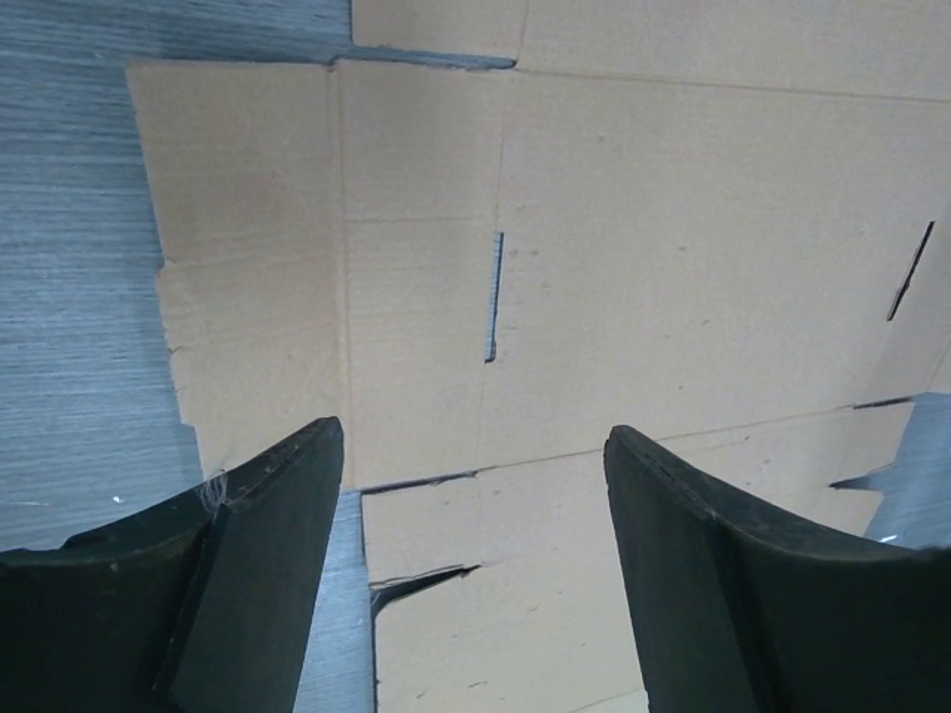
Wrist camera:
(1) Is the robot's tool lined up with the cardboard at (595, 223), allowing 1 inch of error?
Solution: No
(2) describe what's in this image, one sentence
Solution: Two dark gripper fingers are over a flattened, creased cardboard box with slots and torn edges, lying on a grey wood-grain surface.
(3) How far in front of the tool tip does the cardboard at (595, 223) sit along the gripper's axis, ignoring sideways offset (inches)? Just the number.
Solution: 4.8
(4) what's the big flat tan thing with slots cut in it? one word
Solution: Cardboard
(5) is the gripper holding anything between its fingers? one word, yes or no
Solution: No
